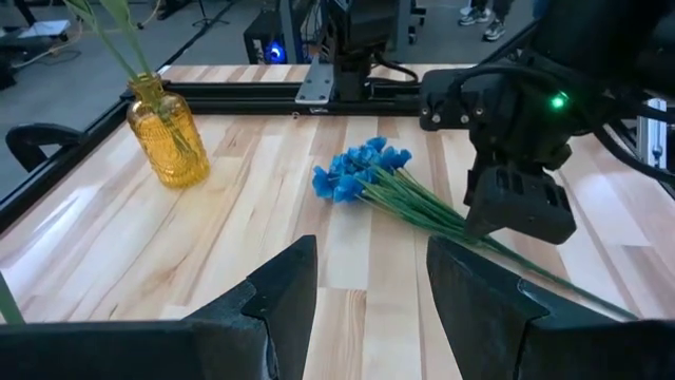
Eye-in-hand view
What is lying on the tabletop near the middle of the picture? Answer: It is a bunch of blue flowers with long green stems.
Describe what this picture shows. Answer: A robot workspace with a wooden tabletop holding a bunch of blue flowers and an amber glass vase, with black gripper fingers in the foreground and another robot arm on the right.
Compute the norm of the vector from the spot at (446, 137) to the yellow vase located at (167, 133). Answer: approx. 0.351 metres
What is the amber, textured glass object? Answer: It is a vase with green stems in it.
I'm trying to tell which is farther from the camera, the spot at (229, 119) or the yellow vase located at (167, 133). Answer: the spot at (229, 119)
